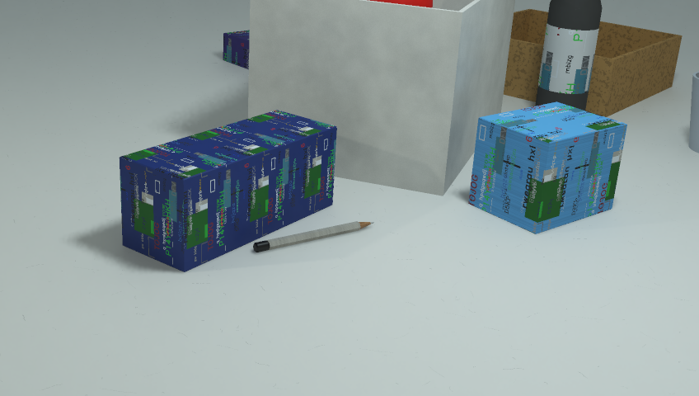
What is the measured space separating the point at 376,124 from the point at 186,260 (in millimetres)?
254

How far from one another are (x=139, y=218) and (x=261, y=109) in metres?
0.23

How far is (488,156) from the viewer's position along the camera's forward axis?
2.583 feet

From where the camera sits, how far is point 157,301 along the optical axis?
61.6 cm

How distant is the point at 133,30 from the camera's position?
4.655ft

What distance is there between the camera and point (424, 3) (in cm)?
94.4

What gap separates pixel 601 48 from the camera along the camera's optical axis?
1.33m

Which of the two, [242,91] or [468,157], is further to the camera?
[242,91]

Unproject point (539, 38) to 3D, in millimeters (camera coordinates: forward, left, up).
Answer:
(1392, -295, 248)

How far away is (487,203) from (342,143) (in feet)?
0.49

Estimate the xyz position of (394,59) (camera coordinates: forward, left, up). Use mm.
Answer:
(804, -40, 124)

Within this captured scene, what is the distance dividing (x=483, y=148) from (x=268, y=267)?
0.23m

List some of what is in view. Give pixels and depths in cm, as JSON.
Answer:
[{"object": "pencil", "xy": [309, 236], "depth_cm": 71.8}]

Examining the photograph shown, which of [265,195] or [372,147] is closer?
[265,195]

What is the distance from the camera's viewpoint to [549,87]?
3.480ft

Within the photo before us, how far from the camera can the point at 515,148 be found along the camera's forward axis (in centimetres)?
76.1

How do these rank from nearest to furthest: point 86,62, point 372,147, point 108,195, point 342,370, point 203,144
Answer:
point 342,370
point 203,144
point 108,195
point 372,147
point 86,62

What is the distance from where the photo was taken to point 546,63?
105.9cm
